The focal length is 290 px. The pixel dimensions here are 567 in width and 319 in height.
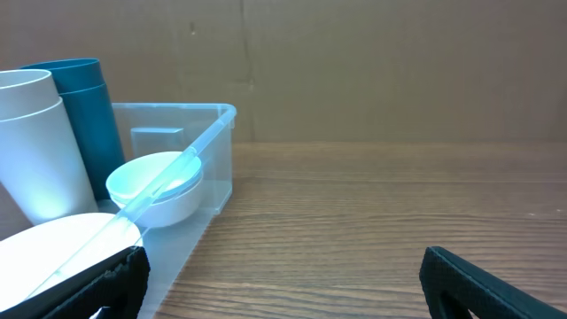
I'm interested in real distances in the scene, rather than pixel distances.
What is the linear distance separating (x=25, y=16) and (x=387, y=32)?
2.305 feet

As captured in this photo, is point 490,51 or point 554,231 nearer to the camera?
point 554,231

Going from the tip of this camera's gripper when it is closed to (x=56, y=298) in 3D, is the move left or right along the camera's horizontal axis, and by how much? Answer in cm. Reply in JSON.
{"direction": "left", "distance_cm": 4.8}

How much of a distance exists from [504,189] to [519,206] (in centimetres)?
4.5

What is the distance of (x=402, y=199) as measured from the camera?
1.384 ft

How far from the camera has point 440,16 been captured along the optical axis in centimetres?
50.1

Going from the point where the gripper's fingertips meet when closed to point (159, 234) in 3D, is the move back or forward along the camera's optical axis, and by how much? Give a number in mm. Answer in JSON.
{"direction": "forward", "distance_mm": 157}

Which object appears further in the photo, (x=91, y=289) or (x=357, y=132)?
(x=357, y=132)

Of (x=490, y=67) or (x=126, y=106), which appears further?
(x=490, y=67)

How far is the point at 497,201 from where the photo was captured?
40.8 centimetres

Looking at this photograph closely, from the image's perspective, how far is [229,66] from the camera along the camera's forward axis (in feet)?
1.888

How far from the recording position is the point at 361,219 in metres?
0.386

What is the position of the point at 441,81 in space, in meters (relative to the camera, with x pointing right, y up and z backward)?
(0.309, 0.147, -0.549)

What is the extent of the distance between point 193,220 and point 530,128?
66.0cm

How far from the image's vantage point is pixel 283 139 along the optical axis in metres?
0.633

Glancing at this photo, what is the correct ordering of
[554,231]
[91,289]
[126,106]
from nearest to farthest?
[91,289] → [554,231] → [126,106]

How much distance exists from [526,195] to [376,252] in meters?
0.270

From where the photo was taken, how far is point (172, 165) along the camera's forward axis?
255 millimetres

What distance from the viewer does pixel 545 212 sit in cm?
38.4

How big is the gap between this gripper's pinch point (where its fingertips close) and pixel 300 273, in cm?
23.4

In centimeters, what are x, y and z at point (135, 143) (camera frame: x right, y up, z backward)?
(-23.6, 2.5, -46.3)

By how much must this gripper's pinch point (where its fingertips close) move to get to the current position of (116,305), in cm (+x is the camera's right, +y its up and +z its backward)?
(-4.7, -0.7, 1.3)

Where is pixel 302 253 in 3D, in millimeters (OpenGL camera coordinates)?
(25, -112, -336)

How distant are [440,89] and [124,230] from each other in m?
0.582

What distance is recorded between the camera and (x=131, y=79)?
23.78 inches

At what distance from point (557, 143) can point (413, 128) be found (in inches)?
11.00

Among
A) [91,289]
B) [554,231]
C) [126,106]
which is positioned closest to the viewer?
[91,289]
